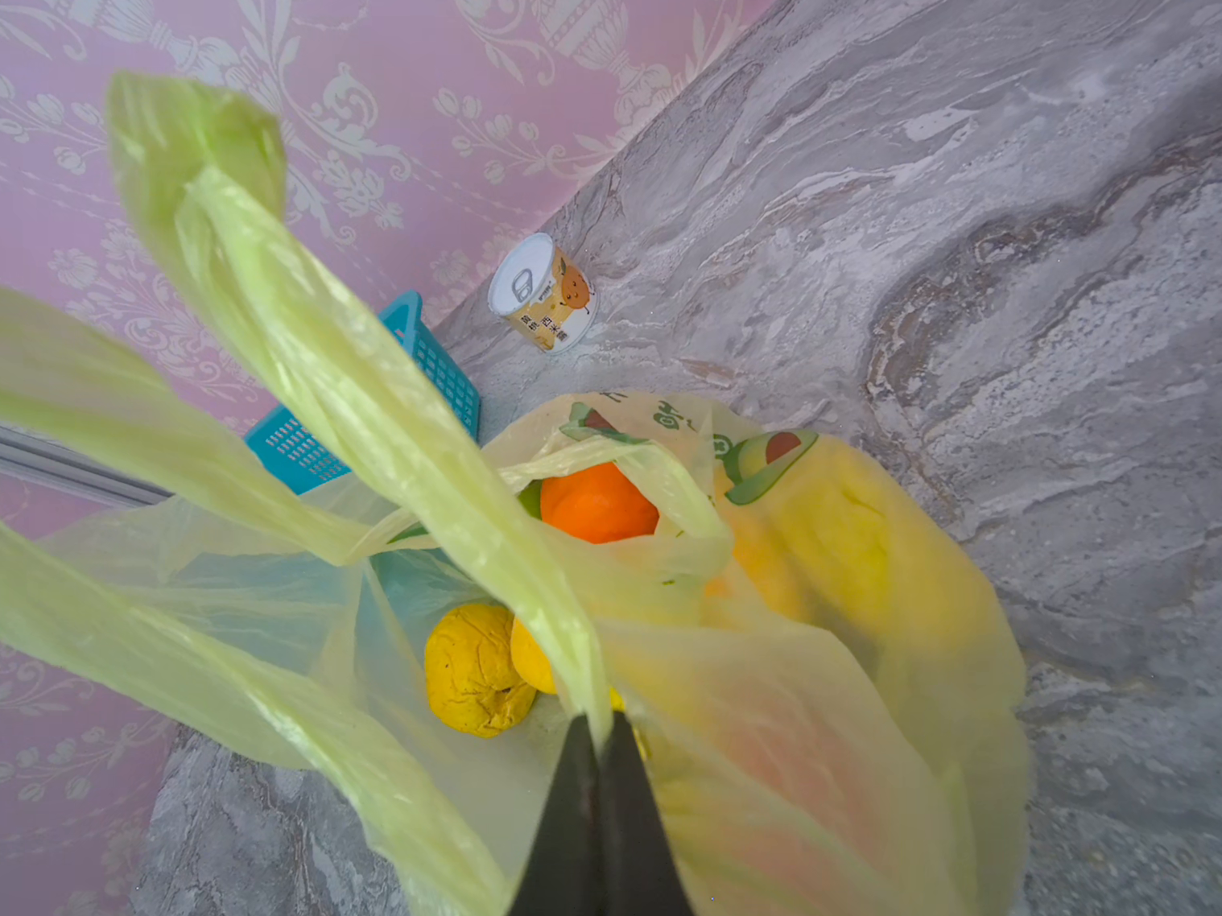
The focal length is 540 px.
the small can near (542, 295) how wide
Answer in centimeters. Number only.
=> 9.2
